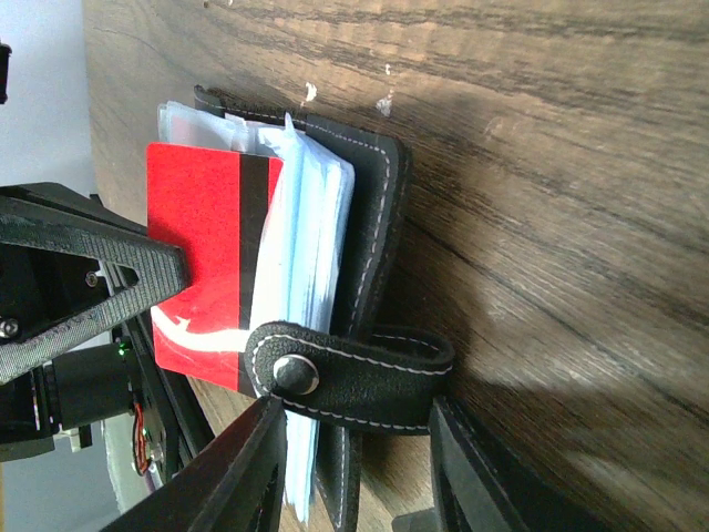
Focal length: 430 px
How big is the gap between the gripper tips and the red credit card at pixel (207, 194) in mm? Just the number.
88

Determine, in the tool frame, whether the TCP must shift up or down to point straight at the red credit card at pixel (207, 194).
up

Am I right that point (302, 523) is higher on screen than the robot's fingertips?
no

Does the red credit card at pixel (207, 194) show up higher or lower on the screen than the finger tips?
higher

